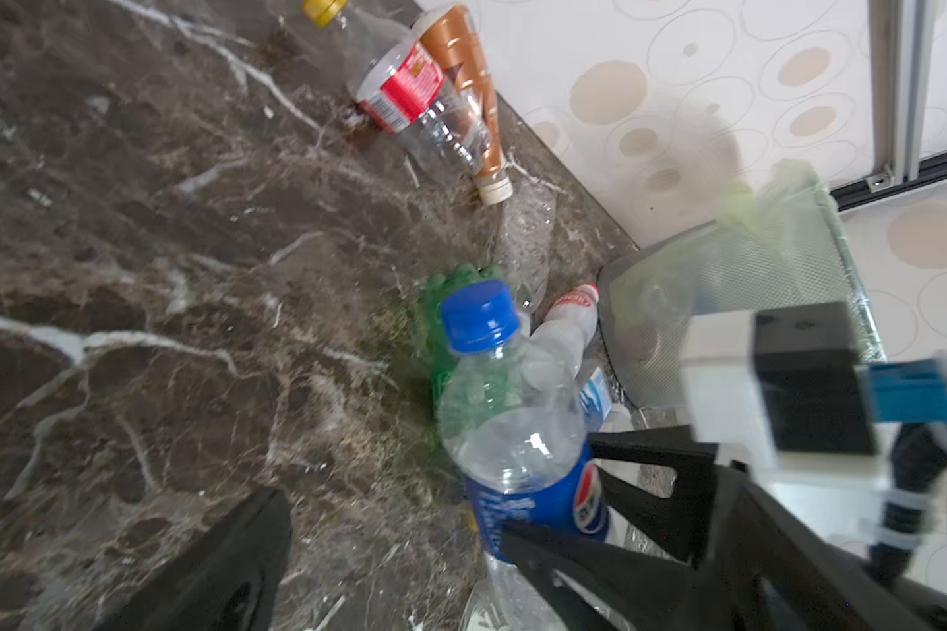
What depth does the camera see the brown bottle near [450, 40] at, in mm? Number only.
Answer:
377
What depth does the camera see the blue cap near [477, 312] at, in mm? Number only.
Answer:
172
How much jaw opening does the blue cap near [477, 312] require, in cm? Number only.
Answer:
2.9
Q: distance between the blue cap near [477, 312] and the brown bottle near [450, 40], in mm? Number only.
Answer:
284
